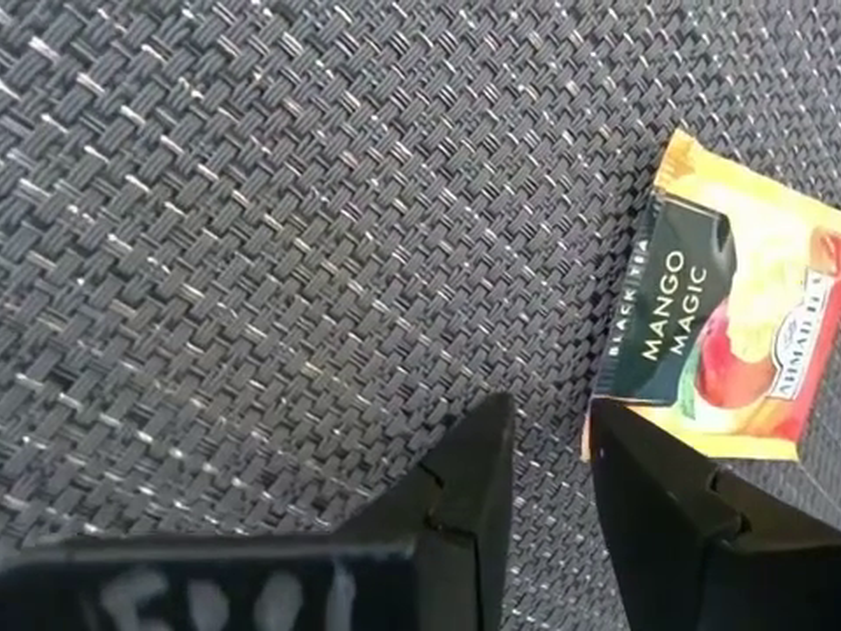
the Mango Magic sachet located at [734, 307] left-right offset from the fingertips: right by 4.4 centimetres
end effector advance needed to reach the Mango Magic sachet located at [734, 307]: 2.8 centimetres
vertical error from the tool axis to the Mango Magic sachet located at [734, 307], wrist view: up by 1.3 centimetres
